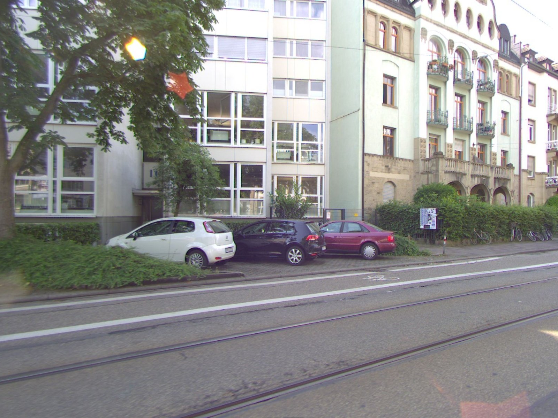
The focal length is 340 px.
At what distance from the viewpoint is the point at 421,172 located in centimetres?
2389

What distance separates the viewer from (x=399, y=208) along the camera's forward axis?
19224 mm

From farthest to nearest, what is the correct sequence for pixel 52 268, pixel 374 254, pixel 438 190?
pixel 438 190, pixel 374 254, pixel 52 268

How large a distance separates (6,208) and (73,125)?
6834mm

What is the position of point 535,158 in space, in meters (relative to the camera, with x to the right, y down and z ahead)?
(25.96, -4.95, 33.58)

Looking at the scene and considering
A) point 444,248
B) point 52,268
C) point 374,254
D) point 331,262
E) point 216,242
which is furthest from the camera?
point 444,248

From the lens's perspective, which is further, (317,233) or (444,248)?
(444,248)

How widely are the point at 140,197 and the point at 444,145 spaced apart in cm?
2162

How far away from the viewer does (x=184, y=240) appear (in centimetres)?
962

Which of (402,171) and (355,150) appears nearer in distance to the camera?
(355,150)

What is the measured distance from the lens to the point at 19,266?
772 cm

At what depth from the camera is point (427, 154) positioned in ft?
83.2

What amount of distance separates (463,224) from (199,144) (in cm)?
1405

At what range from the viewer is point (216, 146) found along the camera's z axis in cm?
1885

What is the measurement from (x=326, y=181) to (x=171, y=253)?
654 inches

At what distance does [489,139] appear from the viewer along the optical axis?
94.0 ft

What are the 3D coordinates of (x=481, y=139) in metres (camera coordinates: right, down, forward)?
(17.08, -5.68, 28.21)

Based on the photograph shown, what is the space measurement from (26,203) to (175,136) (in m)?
9.25

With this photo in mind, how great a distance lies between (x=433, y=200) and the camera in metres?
18.1

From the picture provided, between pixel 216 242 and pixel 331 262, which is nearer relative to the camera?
pixel 216 242

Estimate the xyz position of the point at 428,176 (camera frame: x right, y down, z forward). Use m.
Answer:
(10.39, -2.15, 23.35)

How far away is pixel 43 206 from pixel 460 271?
16.1 metres

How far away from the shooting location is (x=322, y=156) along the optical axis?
24.7 meters
